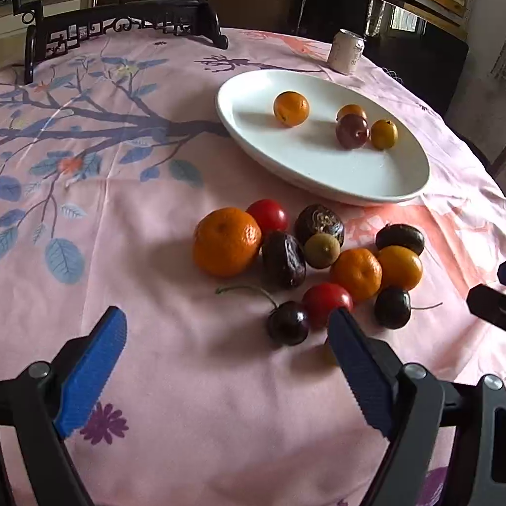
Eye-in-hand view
[INFO] the dark cherry at pixel (287, 323) width (cm): 2.4
[INFO] Euclidean the dark cherry at pixel (287, 323)–the white plate at pixel (306, 154) (cm): 19.4
[INFO] deeper object, the white plate vs the drink can: drink can
[INFO] depth reading for the dark cherry at pixel (287, 323) (cm): 16.1
